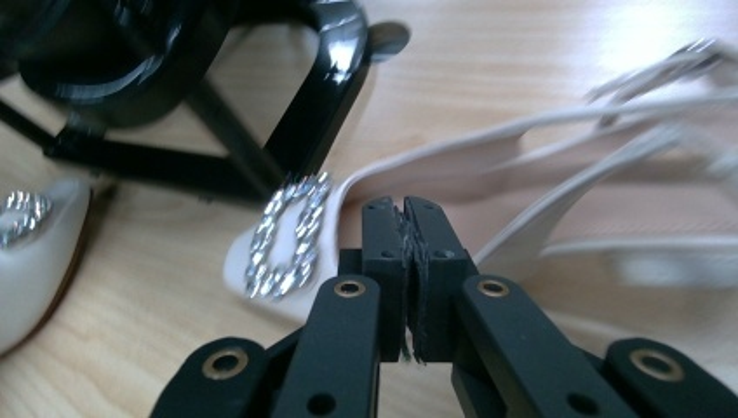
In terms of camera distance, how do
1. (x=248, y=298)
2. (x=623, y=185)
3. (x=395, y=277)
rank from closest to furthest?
(x=395, y=277) < (x=623, y=185) < (x=248, y=298)

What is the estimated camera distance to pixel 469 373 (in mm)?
70

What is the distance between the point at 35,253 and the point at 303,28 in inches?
9.97

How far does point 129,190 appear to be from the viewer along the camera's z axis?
281 millimetres

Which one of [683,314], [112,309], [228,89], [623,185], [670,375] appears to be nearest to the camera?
[670,375]

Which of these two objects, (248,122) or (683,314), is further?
(248,122)

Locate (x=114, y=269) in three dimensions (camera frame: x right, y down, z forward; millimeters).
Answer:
(-164, 39, 242)

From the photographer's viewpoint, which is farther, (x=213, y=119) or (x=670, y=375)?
(x=213, y=119)

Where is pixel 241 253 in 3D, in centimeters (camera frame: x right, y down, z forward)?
(-5.7, 2.0, 17.1)

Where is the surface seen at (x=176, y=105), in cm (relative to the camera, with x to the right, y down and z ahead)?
(-7.8, -4.2, 15.3)

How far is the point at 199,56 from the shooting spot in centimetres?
14.6

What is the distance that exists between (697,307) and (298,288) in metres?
0.149

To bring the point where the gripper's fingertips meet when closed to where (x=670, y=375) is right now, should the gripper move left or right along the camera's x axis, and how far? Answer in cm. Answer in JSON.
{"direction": "right", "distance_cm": 3.3}

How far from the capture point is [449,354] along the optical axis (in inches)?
3.04

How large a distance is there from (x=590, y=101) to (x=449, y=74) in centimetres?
8.4

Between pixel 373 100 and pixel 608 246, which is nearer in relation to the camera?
pixel 608 246

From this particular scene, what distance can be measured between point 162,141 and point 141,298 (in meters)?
0.135

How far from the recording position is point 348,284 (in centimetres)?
7.3

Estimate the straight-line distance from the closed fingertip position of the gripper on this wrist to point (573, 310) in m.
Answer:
0.090

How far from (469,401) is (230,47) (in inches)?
14.33

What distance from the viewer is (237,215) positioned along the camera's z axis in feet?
0.769

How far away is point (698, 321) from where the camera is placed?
0.137 metres

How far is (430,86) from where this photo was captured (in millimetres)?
243

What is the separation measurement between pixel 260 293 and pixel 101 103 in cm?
9.6

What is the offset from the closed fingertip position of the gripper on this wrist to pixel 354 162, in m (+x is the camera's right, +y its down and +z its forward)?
(-0.017, -0.034, 0.115)

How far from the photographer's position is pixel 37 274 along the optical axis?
225 mm

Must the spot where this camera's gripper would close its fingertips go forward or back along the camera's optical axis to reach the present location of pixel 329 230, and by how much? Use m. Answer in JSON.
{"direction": "forward", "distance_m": 0.040}
